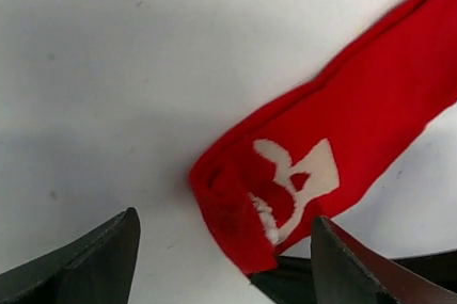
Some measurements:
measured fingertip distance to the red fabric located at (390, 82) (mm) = 138
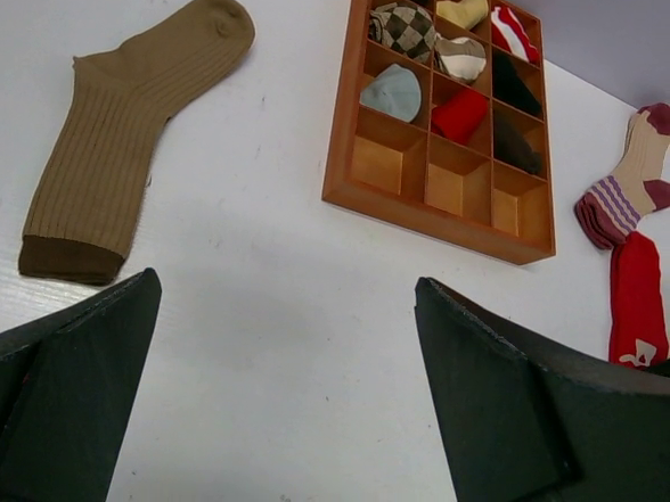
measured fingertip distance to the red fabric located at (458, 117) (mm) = 404
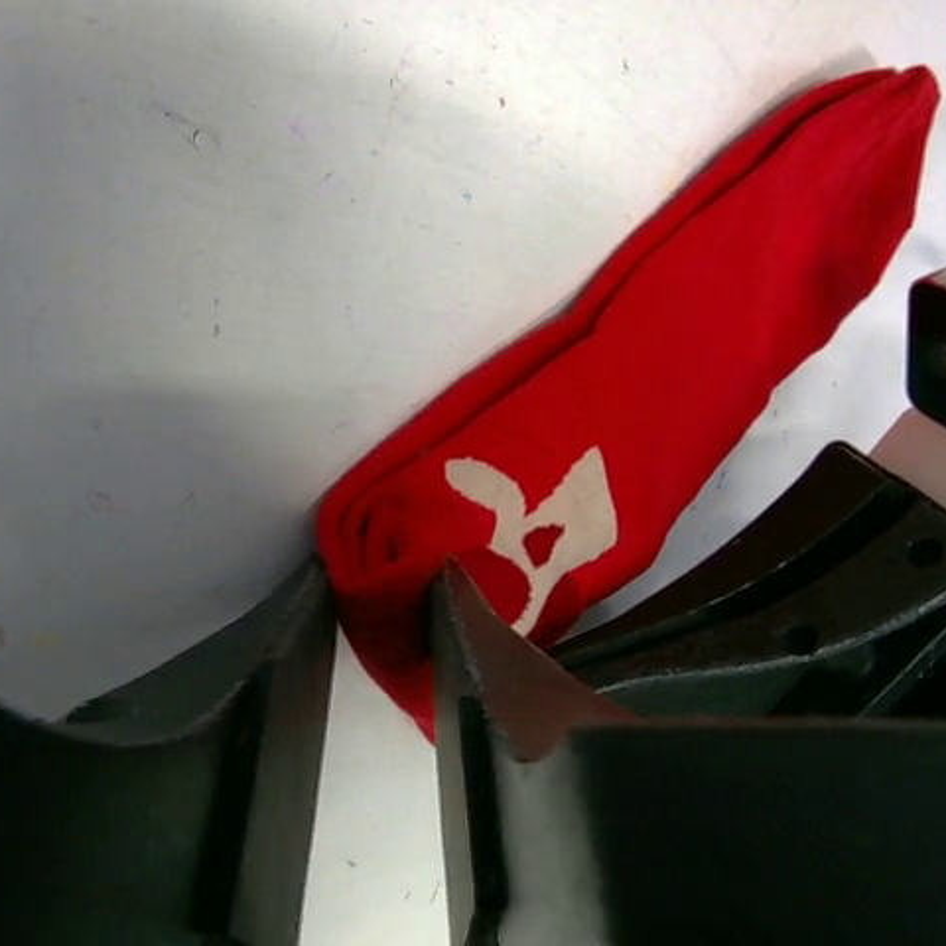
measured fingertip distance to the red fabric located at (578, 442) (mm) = 55
